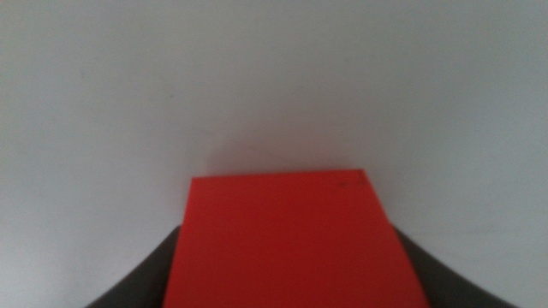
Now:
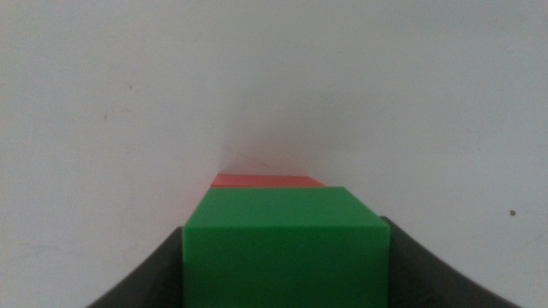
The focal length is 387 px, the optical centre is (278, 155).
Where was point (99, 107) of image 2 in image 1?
out of view
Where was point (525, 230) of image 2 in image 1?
out of view
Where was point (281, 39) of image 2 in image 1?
out of view
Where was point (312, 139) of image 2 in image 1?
[368, 105]
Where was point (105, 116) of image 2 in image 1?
out of view
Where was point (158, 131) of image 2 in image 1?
[71, 107]
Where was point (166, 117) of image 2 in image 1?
[80, 80]
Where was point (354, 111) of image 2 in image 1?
[453, 46]
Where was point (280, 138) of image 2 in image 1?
[307, 106]
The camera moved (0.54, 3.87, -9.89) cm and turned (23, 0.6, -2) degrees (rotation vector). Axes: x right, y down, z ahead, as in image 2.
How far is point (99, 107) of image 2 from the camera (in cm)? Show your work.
In image 1: out of view, so can't triangulate
Depth ~ 19.5 cm
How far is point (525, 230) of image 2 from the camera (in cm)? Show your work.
In image 1: out of view, so can't triangulate
Depth ~ 21.6 cm
